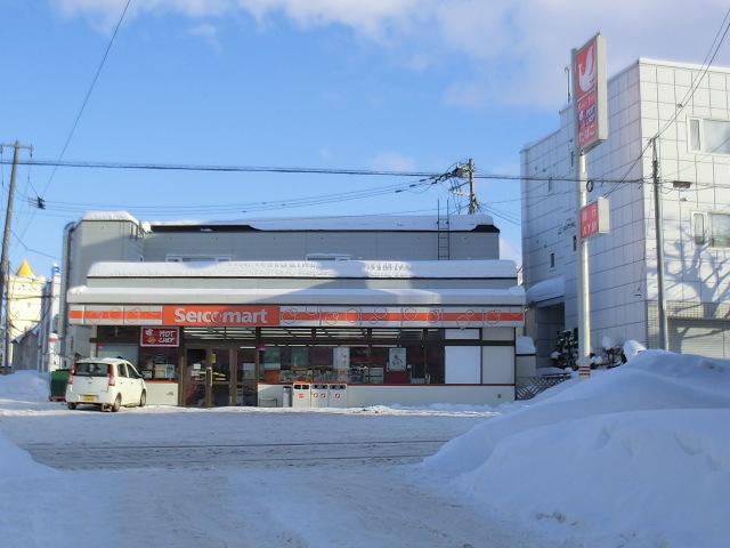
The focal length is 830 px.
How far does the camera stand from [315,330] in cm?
3206

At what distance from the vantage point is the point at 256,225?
41.1m

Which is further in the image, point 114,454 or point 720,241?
point 720,241

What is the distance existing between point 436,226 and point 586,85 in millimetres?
13787

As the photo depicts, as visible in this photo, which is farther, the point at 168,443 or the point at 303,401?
the point at 303,401

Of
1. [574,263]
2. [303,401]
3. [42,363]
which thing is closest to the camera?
[303,401]

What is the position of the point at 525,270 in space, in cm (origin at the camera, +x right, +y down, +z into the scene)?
(856, -21, 4422)

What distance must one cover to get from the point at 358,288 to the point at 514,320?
20.2 ft

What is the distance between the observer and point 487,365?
31.9m

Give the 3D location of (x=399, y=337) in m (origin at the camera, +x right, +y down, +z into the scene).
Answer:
(1.34, 2.45, 31.98)

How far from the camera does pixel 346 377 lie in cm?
3197

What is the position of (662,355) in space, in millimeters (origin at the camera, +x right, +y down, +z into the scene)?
(5215, 1431, 14523)

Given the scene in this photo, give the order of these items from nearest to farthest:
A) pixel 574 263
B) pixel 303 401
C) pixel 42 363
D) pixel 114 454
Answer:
pixel 114 454 < pixel 303 401 < pixel 574 263 < pixel 42 363

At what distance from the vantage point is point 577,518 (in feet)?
25.9

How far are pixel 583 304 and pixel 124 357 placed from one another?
17272 mm

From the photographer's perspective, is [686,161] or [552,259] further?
[552,259]

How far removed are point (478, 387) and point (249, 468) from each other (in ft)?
64.6

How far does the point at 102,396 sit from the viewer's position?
26.2 metres

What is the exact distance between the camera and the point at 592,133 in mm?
27000

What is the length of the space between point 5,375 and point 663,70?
31634 mm

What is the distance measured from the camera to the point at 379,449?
16.2 m

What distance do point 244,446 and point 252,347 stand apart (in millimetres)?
15539

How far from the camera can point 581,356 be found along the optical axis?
2653 cm
